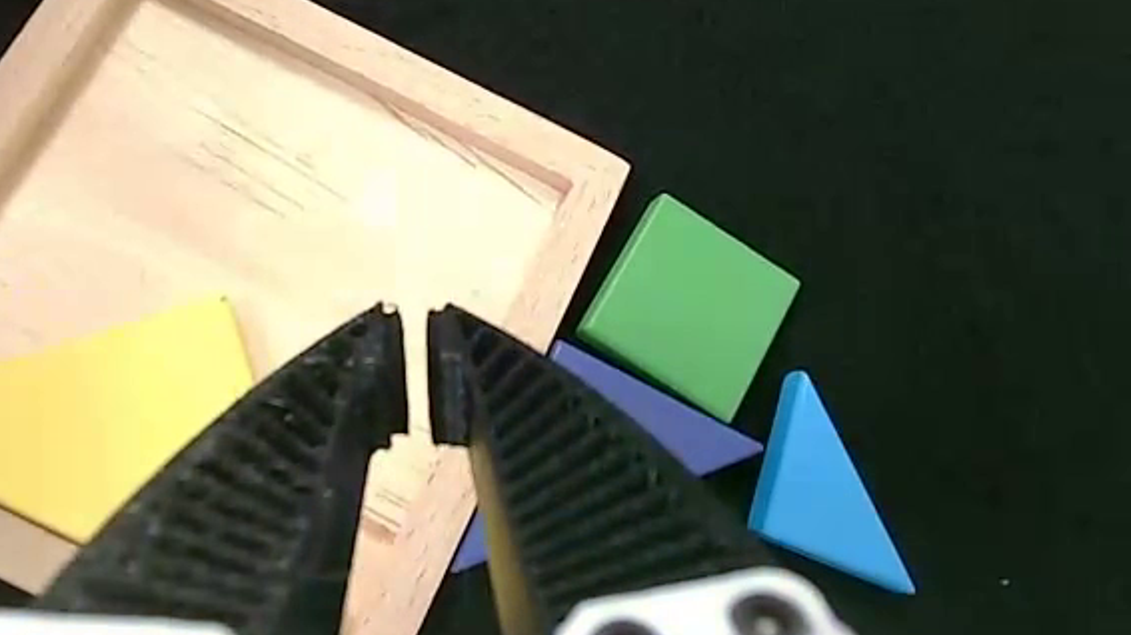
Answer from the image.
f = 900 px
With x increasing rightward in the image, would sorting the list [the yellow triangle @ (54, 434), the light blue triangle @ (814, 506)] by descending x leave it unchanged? no
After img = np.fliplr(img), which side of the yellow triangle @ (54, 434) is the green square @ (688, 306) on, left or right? left
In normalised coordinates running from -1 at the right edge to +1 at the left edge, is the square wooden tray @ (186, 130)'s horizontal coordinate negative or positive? positive
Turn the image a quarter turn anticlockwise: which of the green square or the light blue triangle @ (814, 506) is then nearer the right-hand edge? the light blue triangle
